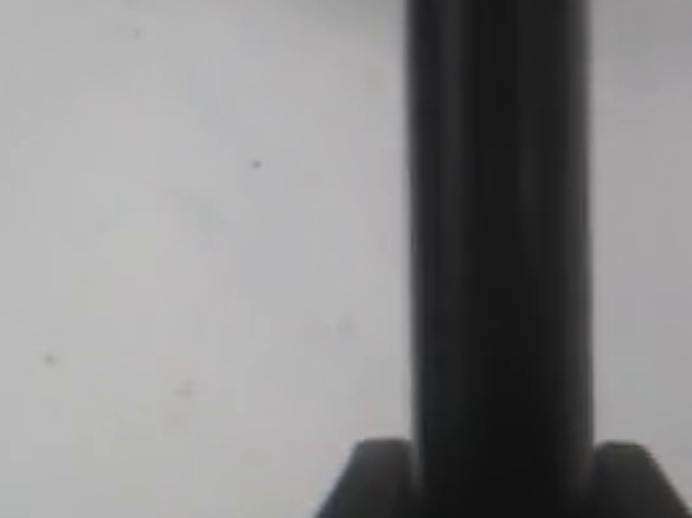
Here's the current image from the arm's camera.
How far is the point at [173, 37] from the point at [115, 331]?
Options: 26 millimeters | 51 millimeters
51 millimeters
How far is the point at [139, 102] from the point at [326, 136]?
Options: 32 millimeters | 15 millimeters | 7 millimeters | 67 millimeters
32 millimeters
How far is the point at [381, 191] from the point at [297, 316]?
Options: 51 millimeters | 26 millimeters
26 millimeters
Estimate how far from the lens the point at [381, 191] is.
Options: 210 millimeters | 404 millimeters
210 millimeters
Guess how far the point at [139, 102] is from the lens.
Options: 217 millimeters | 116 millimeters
217 millimeters
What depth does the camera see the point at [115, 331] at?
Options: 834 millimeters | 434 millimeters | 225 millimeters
225 millimeters
